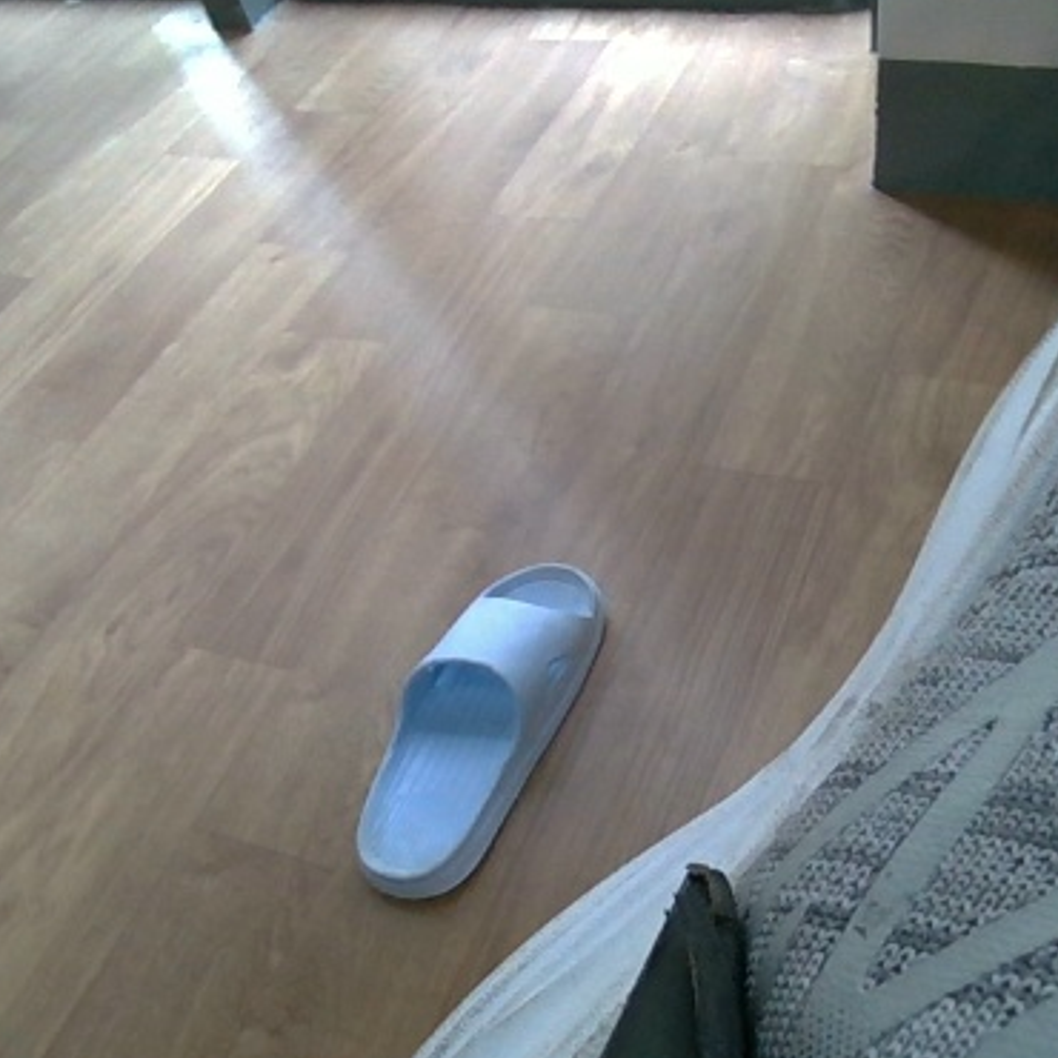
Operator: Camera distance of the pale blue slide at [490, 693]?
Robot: ~26.6 inches
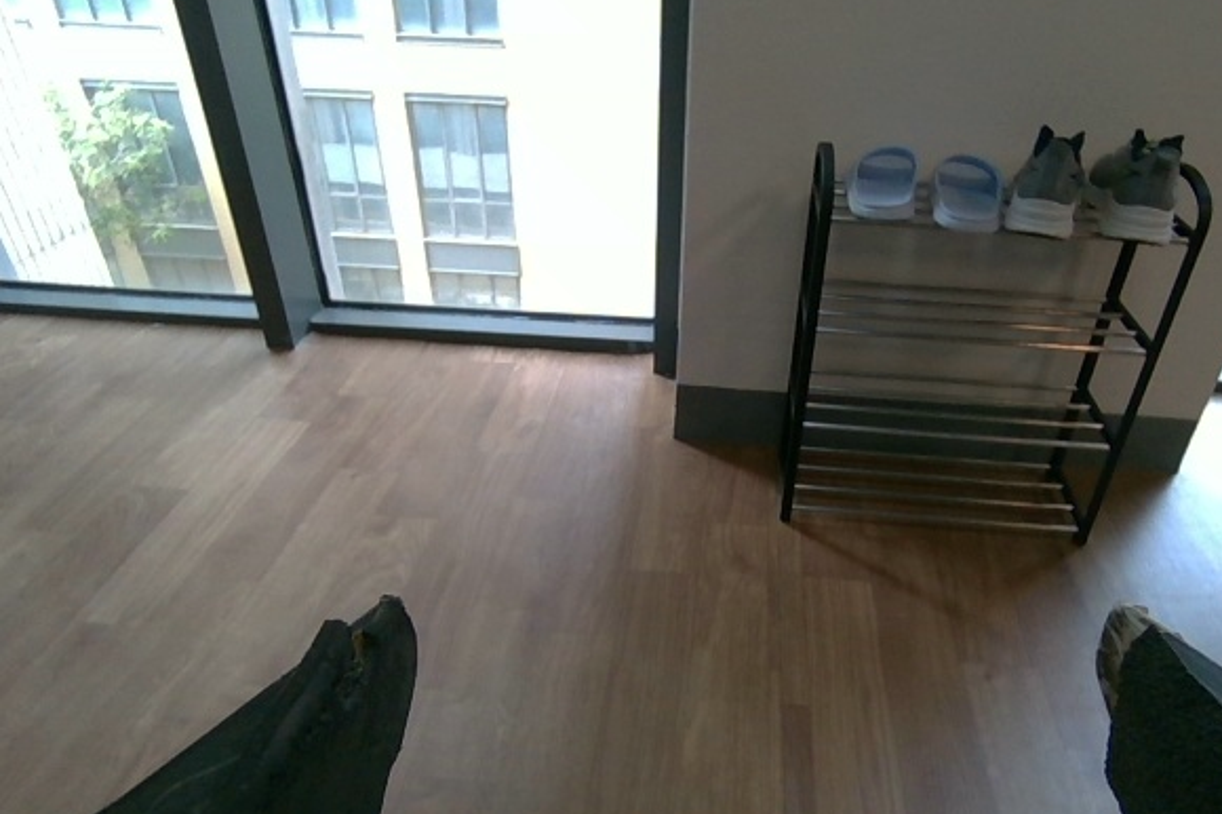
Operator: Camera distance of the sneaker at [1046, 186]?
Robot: ~41.7 inches
